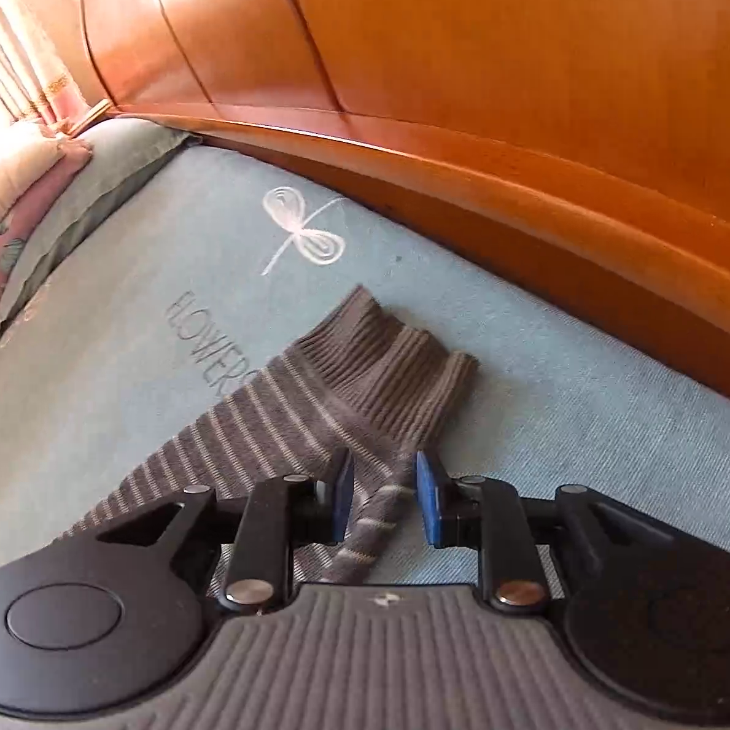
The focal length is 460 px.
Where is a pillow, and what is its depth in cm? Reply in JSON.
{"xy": [131, 149], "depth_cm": 53.5}
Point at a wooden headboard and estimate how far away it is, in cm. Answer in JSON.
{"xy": [652, 129], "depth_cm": 11.6}
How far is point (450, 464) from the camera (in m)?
0.182
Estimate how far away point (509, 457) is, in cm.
17.6
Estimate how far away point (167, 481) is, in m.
0.216
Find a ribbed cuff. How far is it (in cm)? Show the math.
Position in the image: (387, 368)
Edge pixels: (352, 408), (406, 325)
Apparent span = sqrt((406 - 352)**2 + (408 - 325)**2) = 99 px
True span ~ 4.8 cm
Depth = focal length * true span / apparent span = 460 * 4.8 / 99 = 22.3 cm
